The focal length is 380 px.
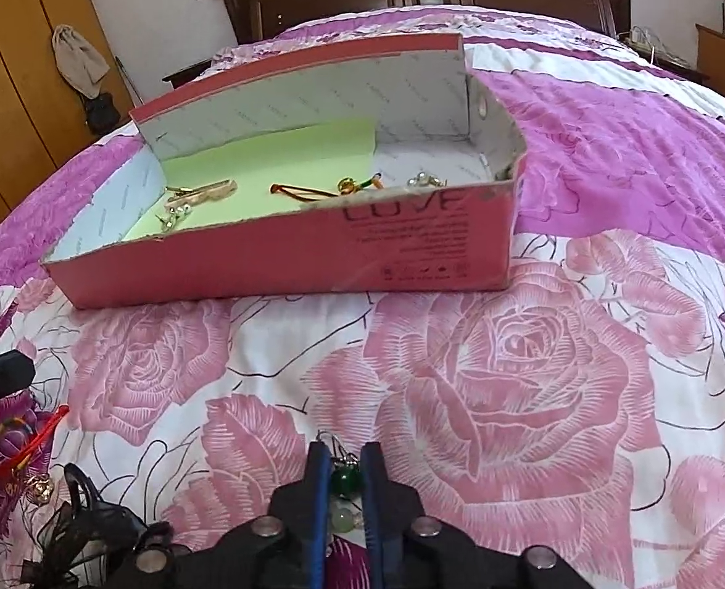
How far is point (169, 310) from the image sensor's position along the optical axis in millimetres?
183

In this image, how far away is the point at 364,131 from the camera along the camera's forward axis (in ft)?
0.888

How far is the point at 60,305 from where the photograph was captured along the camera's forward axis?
217 mm

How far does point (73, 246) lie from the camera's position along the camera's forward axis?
21.1 centimetres

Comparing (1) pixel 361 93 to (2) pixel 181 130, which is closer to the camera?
(1) pixel 361 93

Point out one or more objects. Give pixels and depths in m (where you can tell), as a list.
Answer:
- black mesh hair bow (63, 547)
- silver hook (343, 483): 0.103 m
- open pink box (340, 252): 0.149 m

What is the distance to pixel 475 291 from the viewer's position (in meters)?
0.156

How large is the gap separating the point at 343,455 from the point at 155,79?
2606mm

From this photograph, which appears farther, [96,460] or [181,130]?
[181,130]

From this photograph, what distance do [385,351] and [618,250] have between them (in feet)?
0.416

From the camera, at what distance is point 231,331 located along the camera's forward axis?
165 mm

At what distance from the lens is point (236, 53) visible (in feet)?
3.927

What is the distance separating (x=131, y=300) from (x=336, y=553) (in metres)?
0.180

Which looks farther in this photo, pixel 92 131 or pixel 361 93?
pixel 92 131

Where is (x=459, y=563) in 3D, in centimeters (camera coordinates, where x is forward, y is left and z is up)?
(5.7, -2.0, -5.0)

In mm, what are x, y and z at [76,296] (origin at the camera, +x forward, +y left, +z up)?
(195, 184, 7)

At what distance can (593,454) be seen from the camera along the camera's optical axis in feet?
0.306

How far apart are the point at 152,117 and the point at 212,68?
1147 mm
